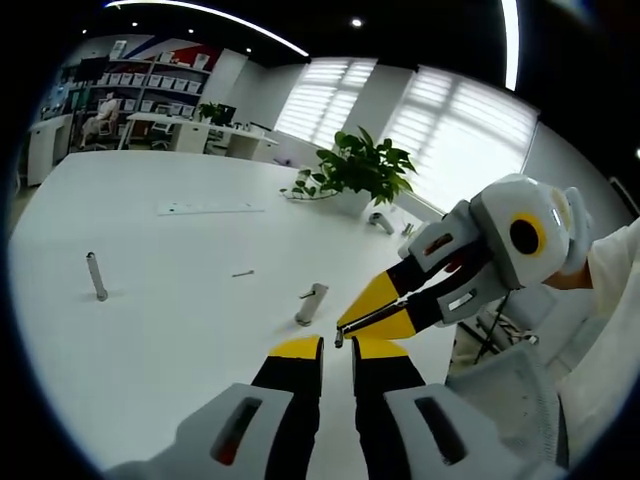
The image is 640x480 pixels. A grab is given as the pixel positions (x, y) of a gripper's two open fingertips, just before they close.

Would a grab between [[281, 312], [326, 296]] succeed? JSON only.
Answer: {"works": true}

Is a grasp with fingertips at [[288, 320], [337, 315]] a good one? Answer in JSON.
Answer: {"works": false, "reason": "slips"}

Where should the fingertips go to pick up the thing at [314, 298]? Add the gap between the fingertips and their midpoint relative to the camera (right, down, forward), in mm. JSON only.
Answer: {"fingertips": [[278, 303], [332, 301]], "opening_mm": 83, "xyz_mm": [-36, 77, 269]}

